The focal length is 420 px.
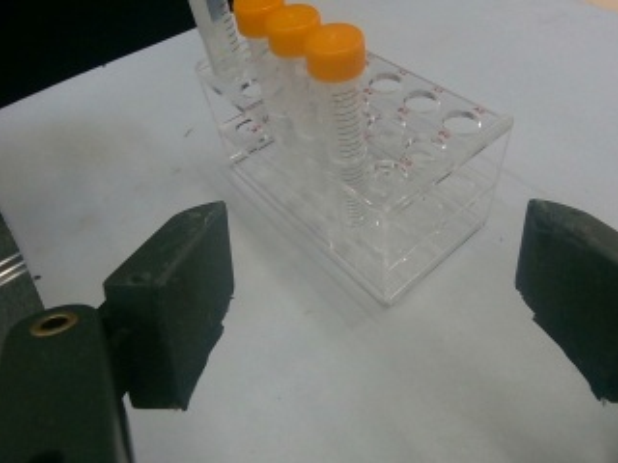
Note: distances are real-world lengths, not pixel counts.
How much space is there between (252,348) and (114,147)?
0.674ft

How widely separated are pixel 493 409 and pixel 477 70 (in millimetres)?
264

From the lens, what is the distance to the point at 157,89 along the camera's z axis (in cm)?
37.0

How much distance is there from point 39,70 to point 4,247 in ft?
1.731

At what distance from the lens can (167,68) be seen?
0.392m

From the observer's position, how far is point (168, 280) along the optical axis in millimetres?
72

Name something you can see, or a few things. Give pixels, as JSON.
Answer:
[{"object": "clear rack", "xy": [439, 184]}]

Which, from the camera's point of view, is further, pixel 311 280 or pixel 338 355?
pixel 311 280

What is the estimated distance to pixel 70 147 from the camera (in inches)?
13.16

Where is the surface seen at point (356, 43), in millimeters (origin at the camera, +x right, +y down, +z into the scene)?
(16, -63, 139)

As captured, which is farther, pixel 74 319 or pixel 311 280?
pixel 311 280

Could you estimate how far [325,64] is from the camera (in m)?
0.141

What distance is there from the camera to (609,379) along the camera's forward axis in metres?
0.070

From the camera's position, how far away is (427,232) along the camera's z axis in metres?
0.212

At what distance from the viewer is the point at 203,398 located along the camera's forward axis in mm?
196

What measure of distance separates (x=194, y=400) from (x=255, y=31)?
162 mm

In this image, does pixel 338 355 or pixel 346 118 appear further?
pixel 338 355

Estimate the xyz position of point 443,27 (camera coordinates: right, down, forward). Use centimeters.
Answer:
(12.4, -18.8, 37.6)
